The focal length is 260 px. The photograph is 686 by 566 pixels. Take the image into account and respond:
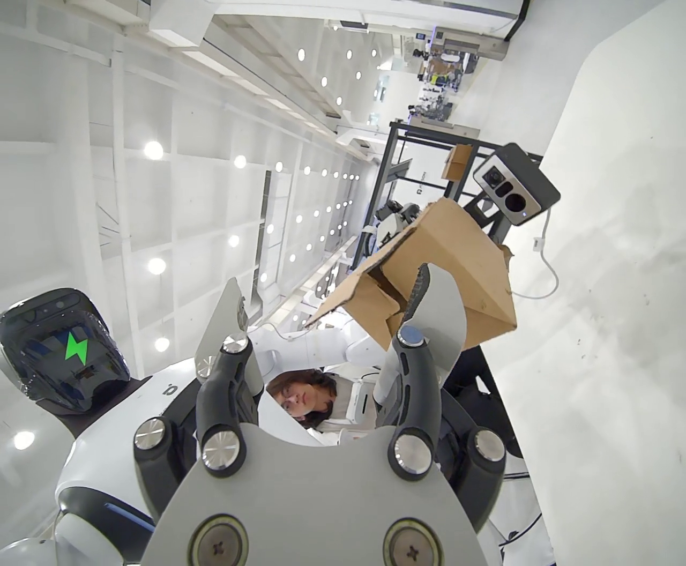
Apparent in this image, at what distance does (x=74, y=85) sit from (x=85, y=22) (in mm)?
601

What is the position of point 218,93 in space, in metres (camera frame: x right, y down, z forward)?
(-1.479, -2.573, 3.463)

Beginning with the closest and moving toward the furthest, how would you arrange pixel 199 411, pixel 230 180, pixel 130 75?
pixel 199 411 < pixel 130 75 < pixel 230 180

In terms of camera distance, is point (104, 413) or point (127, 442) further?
point (104, 413)

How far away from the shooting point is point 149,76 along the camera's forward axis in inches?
107.42

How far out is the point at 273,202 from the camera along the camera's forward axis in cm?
499.5

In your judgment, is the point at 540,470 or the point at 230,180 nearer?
the point at 540,470

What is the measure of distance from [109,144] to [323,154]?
4.109 meters

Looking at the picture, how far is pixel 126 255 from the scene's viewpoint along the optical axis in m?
3.135

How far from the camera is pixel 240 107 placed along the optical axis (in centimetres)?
382.1

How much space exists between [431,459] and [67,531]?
18.05 inches

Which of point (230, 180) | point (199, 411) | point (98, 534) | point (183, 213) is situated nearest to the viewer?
point (199, 411)

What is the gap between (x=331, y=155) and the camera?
599.1cm

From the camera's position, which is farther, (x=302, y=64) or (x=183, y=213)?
(x=302, y=64)

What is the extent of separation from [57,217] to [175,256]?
132.6cm

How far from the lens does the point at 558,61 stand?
1699 mm

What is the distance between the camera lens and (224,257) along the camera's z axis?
4.391 metres

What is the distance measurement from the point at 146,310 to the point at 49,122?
7.734ft

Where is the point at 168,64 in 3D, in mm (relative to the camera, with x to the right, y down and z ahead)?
(-1840, -2537, 2865)

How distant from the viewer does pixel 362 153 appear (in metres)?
5.864

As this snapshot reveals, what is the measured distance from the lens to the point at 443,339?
93mm

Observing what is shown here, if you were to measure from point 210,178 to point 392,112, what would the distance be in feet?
12.728

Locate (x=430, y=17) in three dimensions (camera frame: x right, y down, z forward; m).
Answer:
(1.344, -3.293, 2.921)
